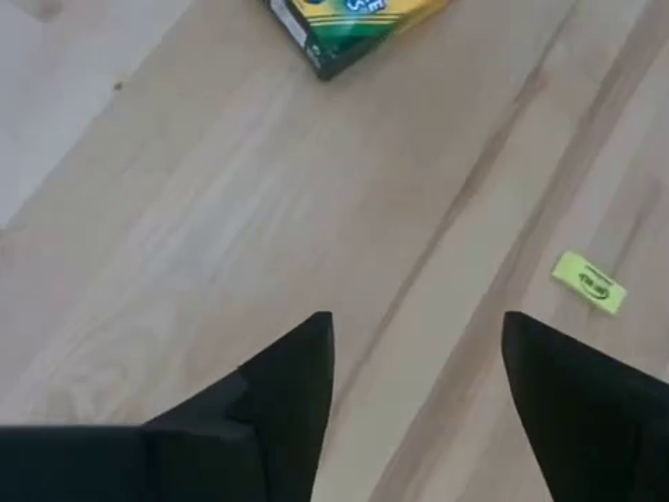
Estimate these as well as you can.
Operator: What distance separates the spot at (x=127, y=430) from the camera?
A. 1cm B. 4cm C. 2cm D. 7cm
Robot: B.
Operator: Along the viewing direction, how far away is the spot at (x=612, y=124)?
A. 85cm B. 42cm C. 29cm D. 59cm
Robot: C.
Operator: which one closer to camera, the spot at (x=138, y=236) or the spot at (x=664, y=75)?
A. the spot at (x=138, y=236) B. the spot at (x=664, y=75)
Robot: A.
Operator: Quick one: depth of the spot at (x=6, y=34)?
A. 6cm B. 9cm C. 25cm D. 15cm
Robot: C.
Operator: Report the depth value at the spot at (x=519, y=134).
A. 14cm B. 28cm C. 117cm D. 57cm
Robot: B.
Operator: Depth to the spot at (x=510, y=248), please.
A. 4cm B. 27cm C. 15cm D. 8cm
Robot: B.
